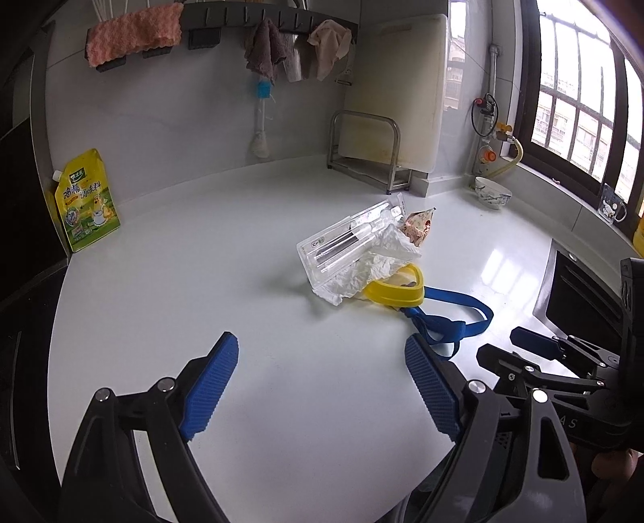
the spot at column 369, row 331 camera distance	9.1 in.
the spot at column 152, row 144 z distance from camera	13.7 in.
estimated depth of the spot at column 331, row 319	9.4 in.
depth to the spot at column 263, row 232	14.0 in.
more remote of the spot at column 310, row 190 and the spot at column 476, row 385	The spot at column 310, row 190.
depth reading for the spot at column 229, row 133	17.2 in.
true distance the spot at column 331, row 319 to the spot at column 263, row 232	7.2 in.
